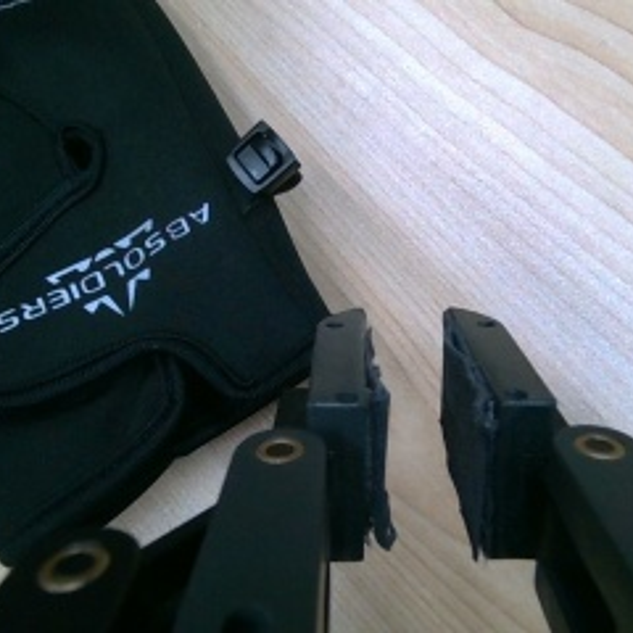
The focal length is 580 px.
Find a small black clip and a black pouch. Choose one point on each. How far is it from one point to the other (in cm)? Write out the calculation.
Small black clip: pixel (262, 162), depth ≈ 12.5 cm
Black pouch: pixel (85, 304), depth ≈ 11.3 cm
Gap in the image plane ≈ 4.6 cm
Depth gap = 12.5 − 11.3 = 1.2 cm
Total distance = √(gap in the image plane² + depth gap²) = √(4.6² + 1.2²) = 4.8 cm
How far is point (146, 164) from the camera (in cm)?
11.3
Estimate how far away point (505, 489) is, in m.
0.08
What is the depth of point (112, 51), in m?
0.13
